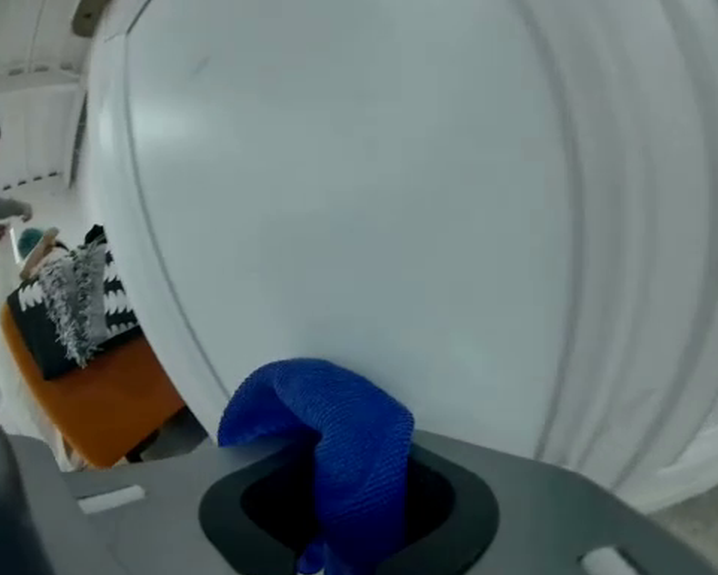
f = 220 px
**From the camera's point of view, is the spot at pixel column 376, row 421 more than 6 in away?**
no

**Where in the image can you see the blue cloth?**
column 332, row 451

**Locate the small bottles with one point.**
No small bottles in view, so I can't say.

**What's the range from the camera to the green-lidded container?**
There isn't a green-lidded container in this view.

